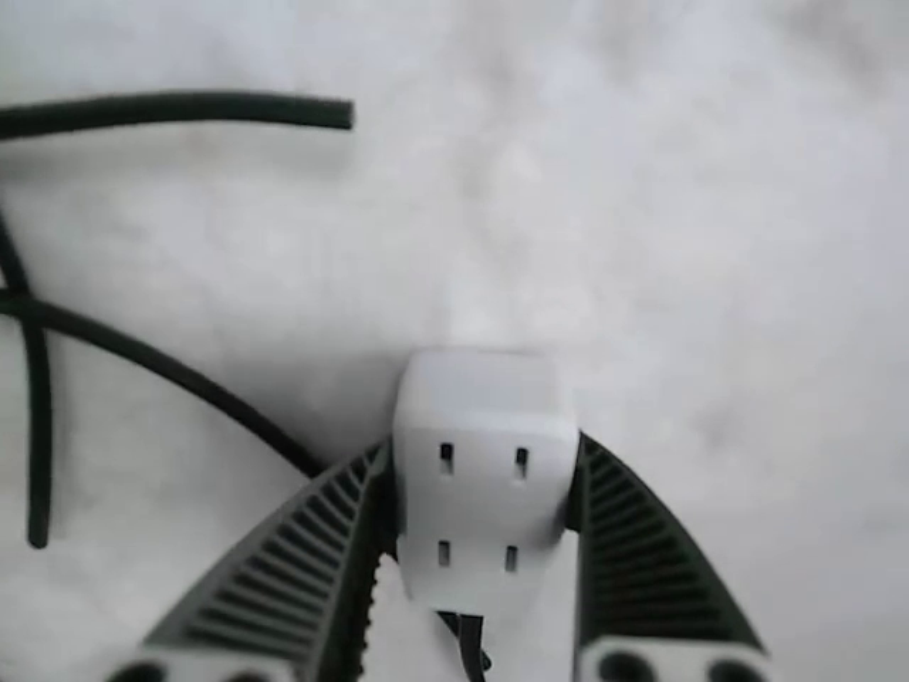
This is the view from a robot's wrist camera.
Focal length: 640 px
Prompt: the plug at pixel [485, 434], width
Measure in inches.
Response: 1.2

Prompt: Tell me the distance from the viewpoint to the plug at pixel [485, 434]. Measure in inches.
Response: 4.3

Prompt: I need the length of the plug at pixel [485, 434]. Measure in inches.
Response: 2.1

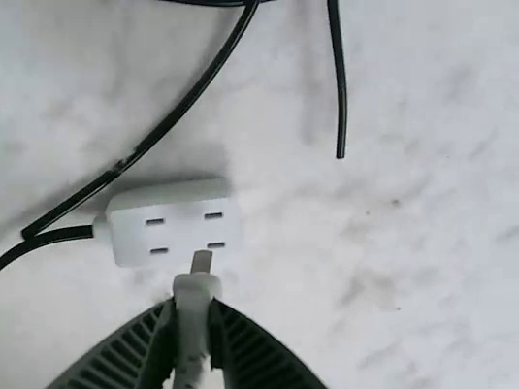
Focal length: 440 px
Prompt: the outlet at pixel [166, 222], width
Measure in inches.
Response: 1.3

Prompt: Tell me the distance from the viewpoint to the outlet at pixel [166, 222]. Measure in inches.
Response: 7.0

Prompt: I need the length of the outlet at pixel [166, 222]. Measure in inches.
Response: 2.1

